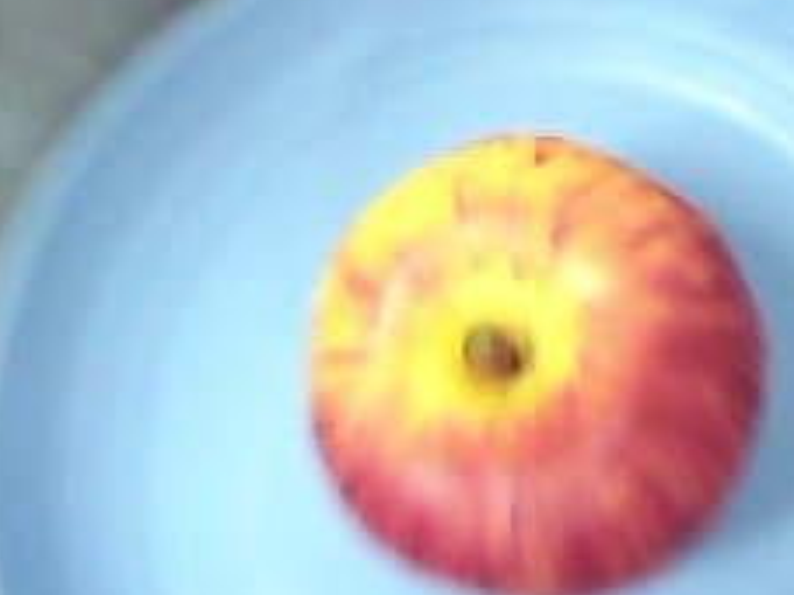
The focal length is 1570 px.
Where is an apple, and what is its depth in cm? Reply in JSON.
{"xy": [536, 376], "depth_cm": 21.6}
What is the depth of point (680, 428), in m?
0.219
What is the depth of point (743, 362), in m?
0.232
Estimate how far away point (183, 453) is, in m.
0.300
